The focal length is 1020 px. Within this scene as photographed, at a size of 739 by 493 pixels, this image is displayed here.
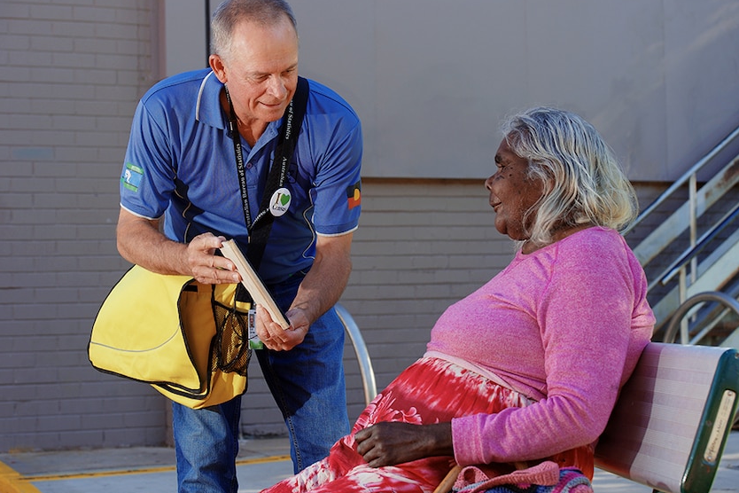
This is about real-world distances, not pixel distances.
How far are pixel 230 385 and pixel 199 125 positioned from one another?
0.81 m

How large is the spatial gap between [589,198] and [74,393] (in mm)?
4591

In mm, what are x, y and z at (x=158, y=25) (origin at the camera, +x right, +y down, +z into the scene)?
(-1330, -1392, 6409)

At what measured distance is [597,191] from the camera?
2519 mm

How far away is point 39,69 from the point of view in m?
6.21

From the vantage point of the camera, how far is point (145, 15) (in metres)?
6.42

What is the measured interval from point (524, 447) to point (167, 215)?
1.64 metres

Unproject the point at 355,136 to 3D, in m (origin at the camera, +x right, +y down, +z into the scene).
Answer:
(-0.04, -0.36, 3.30)

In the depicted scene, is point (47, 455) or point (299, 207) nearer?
point (299, 207)

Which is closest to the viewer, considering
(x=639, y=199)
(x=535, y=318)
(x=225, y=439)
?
(x=535, y=318)

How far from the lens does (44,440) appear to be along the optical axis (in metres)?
6.24

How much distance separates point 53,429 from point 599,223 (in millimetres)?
4666

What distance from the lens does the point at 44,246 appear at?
623 cm

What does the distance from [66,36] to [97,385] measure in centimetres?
215

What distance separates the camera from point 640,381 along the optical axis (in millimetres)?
2494

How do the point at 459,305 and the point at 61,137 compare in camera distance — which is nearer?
the point at 459,305

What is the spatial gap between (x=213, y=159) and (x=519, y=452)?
141cm

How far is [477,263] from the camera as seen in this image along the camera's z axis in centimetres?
698

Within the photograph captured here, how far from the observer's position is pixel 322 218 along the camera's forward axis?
3277 millimetres

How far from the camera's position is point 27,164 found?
621cm

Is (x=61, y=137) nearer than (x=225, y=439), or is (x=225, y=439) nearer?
(x=225, y=439)

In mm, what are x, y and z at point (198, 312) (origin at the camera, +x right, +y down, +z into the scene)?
(-527, 203, 3136)

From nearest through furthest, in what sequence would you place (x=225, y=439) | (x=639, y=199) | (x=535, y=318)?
(x=535, y=318), (x=225, y=439), (x=639, y=199)
